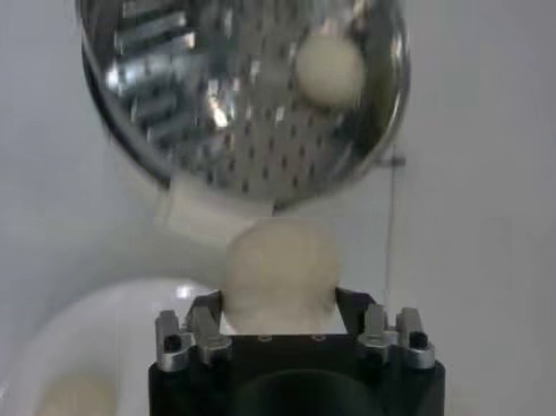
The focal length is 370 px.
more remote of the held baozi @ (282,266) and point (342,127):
point (342,127)
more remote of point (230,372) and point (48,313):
point (48,313)
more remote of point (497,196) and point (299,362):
point (497,196)
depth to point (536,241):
708 mm
